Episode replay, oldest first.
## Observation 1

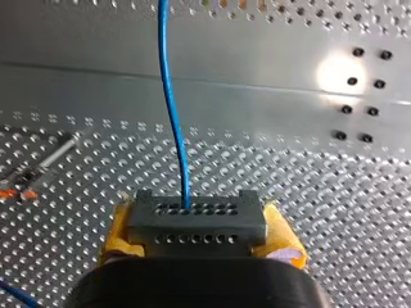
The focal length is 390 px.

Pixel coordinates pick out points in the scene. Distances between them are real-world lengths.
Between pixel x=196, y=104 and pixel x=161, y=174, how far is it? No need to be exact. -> 9 cm
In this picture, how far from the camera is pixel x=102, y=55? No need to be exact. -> 42 cm
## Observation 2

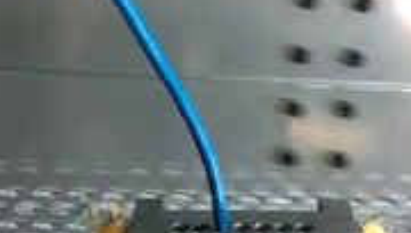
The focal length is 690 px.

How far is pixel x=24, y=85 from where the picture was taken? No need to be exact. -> 38 cm
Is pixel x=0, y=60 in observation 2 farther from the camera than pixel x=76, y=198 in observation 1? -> no
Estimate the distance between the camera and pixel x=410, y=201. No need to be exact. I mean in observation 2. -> 41 cm
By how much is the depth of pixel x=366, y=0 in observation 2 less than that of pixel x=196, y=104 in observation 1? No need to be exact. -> 6 cm
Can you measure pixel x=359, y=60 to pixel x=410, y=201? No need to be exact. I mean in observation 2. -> 9 cm
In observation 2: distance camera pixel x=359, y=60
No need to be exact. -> 38 cm
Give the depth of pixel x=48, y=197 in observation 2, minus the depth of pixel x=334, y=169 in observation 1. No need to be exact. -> -7 cm
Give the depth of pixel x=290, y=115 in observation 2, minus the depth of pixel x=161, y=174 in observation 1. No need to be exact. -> -7 cm
